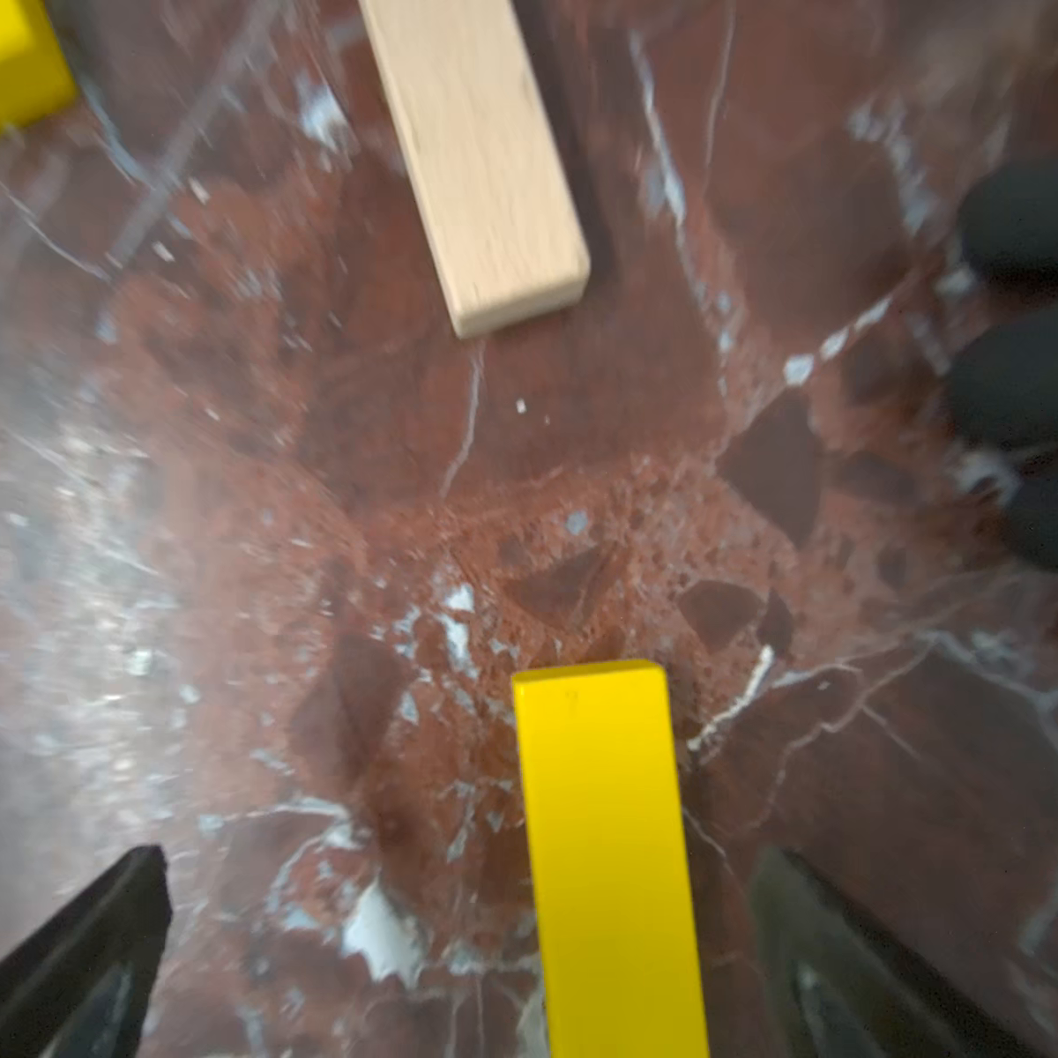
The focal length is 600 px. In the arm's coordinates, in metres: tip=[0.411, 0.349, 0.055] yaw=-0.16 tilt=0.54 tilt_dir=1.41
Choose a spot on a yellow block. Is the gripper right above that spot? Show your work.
Yellow block: pixel (600, 826)
Spot straight below the gripper: (460, 791)
Offset right in the image ≈ 0.027 m
Offset up in the image ≈ -0.002 m
Image right, in the arm's axes = (cos(yaw), sin(yaw)) = (cos(-0.16), sin(-0.16)) = (0.987, -0.159)
Image up, in the arm's axes = (-sin(yaw), cos(yaw)) = (0.159, 0.987)
Move = offset right × image right + offset up × image up = 0.027 × (0.987, -0.159) + (-0.002) × (0.159, 0.987) = (0.026, -0.006) m
Target = tip + move = (0.411, 0.349) + (0.026, -0.006) = (0.437, 0.343) m
Length of the move = √(0.026² + (-0.006)²) = 0.027 m
Lined up (within 0.02 m)? 0.027 ≥ 0.02, so no
